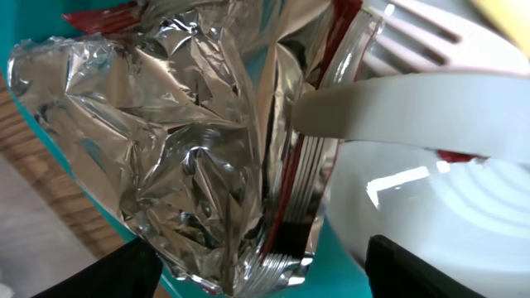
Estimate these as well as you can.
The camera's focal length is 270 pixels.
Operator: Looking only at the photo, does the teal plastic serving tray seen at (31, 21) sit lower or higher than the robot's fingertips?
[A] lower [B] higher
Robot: [B] higher
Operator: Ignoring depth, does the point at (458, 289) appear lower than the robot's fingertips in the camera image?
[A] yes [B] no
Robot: [A] yes
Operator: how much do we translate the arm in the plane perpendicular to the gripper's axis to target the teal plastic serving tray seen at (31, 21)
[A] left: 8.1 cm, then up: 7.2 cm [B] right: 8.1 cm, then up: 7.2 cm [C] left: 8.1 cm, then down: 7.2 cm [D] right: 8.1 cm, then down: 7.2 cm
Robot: [A] left: 8.1 cm, then up: 7.2 cm
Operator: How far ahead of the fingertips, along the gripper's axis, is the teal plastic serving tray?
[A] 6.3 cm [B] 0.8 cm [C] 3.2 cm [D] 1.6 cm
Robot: [C] 3.2 cm
